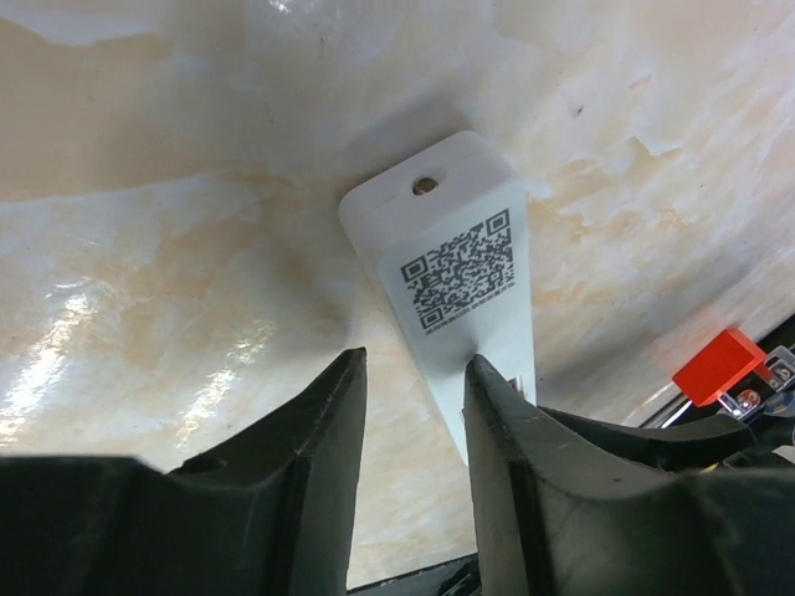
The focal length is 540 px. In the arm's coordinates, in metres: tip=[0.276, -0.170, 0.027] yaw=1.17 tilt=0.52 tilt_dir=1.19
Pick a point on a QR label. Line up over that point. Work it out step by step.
QR label: at (462, 273)
Spot straight below the gripper: (411, 367)
Error right in the image: about 0.009 m
Error up in the image: about 0.041 m
Image right, in the arm's axes = (cos(yaw), sin(yaw)) = (cos(1.17), sin(1.17)) = (0.390, 0.921)
Image up, in the arm's axes = (-sin(yaw), cos(yaw)) = (-0.921, 0.390)
Move = error right * image right + error up * image up = 0.009 * (0.390, 0.921) + 0.041 * (-0.921, 0.390) = (-0.034, 0.024) m
Goal = tip + move = (0.276, -0.170) + (-0.034, 0.024) = (0.242, -0.146) m
Distance to move = sqrt((-0.034)^2 + 0.024^2) = 0.042 m
Already lined up (within 0.02 m)? 0.042 >= 0.02, so no
